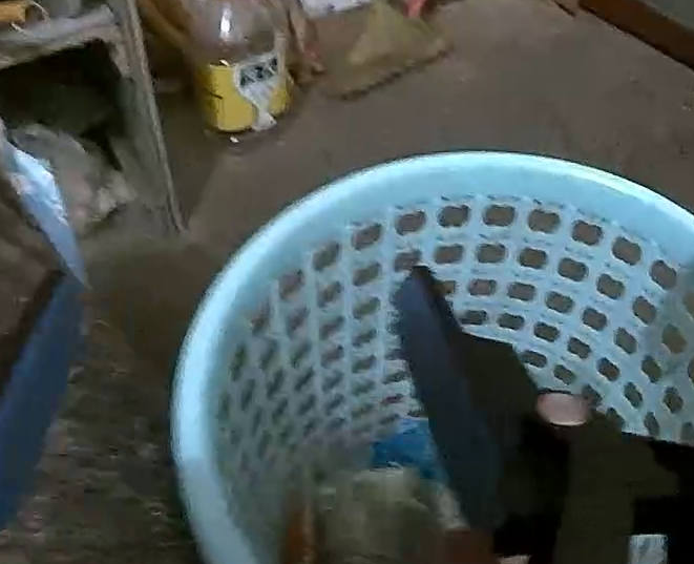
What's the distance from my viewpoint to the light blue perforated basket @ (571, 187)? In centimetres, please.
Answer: 30.5 cm
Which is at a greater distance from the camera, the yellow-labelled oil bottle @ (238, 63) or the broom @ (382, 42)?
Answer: the broom
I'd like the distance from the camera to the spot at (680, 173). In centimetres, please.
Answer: 111.0 cm
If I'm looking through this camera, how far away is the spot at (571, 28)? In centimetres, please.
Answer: 146.4 cm
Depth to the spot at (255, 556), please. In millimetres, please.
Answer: 187 mm
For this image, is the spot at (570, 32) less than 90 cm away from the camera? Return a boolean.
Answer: false
